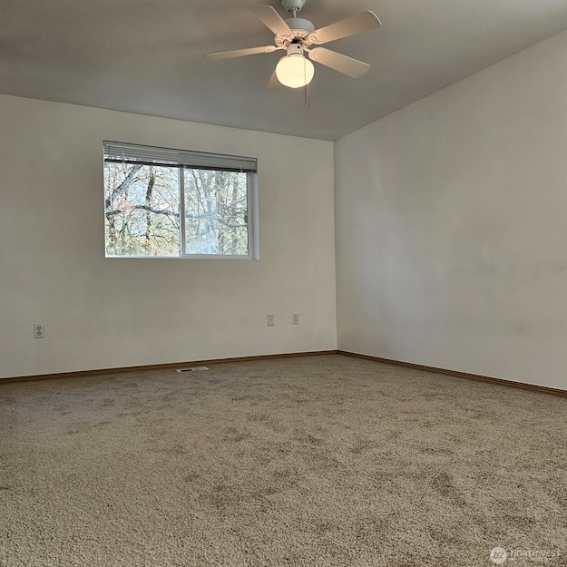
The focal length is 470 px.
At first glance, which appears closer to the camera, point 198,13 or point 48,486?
point 48,486

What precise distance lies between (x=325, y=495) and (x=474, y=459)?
2.24ft

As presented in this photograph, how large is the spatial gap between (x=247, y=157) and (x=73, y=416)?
9.81ft

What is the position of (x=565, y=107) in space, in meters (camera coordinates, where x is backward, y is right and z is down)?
(-2.91, 1.73, -1.08)

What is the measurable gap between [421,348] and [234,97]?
2.59 m

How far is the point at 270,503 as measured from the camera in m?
1.47

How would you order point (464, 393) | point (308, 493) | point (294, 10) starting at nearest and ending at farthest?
point (308, 493)
point (294, 10)
point (464, 393)

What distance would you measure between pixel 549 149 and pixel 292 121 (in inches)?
88.8

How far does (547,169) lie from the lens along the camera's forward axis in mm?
3011

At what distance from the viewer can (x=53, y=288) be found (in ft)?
12.6

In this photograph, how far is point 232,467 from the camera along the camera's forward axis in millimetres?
1784

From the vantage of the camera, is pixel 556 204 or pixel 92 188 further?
pixel 92 188

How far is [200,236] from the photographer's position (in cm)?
455

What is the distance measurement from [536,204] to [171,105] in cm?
291

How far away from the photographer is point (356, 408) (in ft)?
8.74

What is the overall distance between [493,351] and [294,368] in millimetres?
1583

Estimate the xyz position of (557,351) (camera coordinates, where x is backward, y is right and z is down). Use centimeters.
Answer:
(-296, 171, 43)

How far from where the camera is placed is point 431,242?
3.90m

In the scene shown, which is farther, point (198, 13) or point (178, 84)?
point (178, 84)

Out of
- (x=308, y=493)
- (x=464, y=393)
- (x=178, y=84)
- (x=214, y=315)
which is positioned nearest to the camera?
(x=308, y=493)

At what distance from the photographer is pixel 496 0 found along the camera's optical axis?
2592mm

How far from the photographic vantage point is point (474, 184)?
351 centimetres

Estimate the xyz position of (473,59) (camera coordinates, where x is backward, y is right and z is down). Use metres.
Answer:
(-3.27, 1.31, -1.54)
